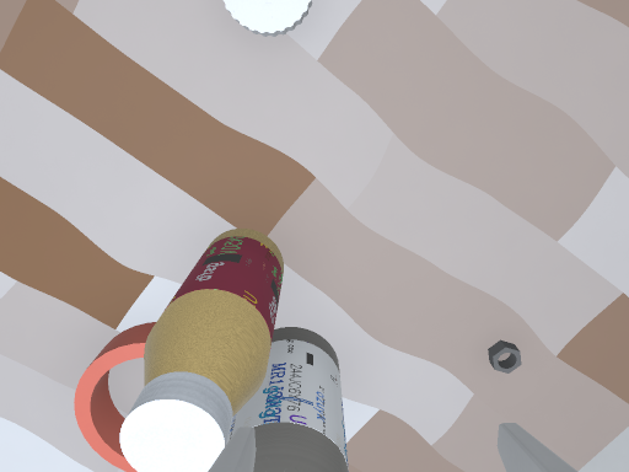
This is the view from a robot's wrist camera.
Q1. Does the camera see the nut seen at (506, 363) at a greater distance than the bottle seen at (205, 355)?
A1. yes

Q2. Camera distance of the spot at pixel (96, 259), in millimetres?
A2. roughly 261mm

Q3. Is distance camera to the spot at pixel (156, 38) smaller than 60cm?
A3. yes

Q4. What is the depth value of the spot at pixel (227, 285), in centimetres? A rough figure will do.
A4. roughly 18cm

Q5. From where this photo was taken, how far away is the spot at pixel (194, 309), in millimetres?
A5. roughly 162mm

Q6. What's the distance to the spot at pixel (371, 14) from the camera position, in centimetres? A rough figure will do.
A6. roughly 22cm

